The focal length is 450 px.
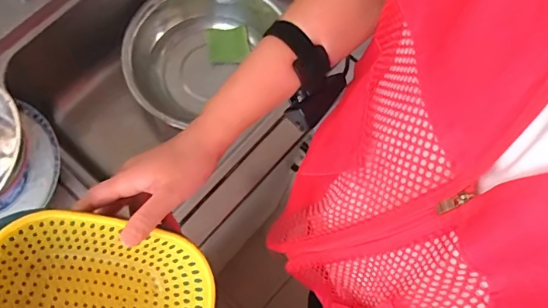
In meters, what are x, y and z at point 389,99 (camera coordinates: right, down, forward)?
(0.092, -0.044, 0.368)

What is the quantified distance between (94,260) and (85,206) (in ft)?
0.226

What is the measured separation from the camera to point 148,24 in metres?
0.906

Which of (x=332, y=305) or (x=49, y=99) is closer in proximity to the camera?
(x=332, y=305)

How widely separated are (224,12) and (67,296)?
697 millimetres

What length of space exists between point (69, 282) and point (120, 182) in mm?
120

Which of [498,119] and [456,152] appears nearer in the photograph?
[498,119]

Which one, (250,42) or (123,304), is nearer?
(123,304)

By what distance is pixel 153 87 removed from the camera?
937 millimetres

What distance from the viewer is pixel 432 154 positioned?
1.021ft

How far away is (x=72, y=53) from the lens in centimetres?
82.5

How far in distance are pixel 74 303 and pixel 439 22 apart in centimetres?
39.3

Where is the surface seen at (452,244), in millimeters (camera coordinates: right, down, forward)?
(113, 58, 294)

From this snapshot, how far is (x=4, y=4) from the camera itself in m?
0.730

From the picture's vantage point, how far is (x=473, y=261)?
0.927ft

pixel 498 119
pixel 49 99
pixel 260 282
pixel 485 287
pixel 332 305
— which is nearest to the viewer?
pixel 498 119

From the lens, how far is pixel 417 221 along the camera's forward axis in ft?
1.103

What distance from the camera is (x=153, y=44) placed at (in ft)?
3.044

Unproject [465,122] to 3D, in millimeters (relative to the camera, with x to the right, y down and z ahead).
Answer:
(115, -19, 279)

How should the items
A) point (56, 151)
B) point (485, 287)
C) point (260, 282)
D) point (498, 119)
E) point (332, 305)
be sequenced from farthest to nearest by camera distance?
1. point (260, 282)
2. point (56, 151)
3. point (332, 305)
4. point (485, 287)
5. point (498, 119)

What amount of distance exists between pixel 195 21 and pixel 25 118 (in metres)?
0.448

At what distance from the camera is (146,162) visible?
386mm

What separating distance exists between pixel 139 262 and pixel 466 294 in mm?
299
